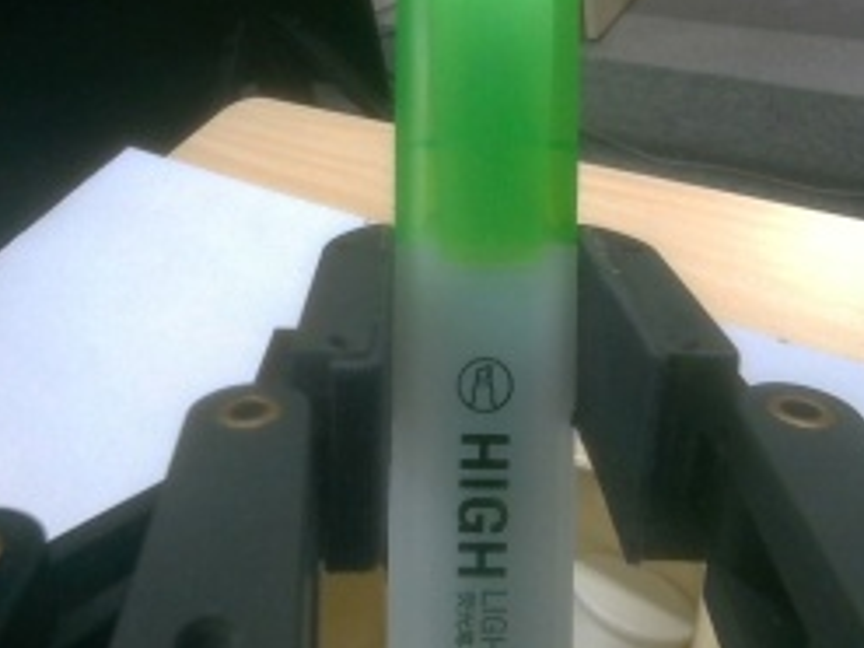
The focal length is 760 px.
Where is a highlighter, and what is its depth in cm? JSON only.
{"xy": [480, 541], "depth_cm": 8.1}
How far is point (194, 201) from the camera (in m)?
0.43
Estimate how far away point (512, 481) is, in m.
0.08
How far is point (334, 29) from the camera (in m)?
1.33
